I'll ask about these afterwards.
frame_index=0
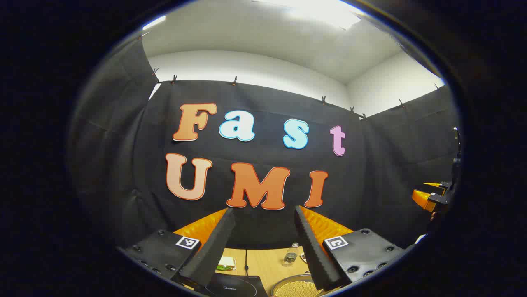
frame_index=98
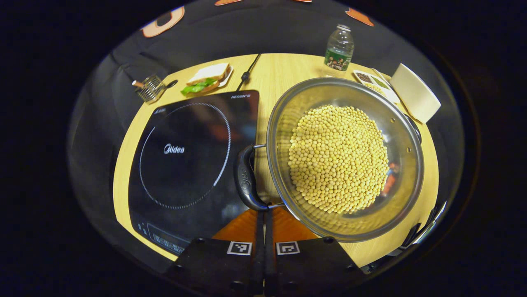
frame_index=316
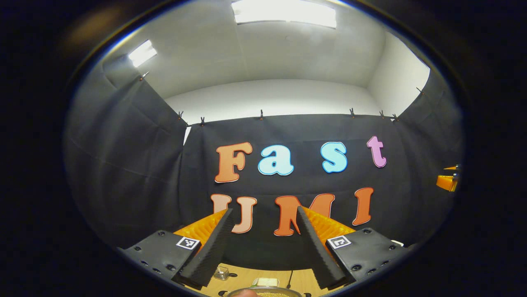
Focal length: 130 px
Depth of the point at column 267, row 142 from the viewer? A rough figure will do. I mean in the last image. 75 cm
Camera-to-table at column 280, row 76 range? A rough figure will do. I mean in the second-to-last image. 28 cm
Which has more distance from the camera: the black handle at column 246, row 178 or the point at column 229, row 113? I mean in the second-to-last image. The point at column 229, row 113
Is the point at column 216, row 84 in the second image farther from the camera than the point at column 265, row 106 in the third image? No
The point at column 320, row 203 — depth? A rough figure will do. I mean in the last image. 56 cm
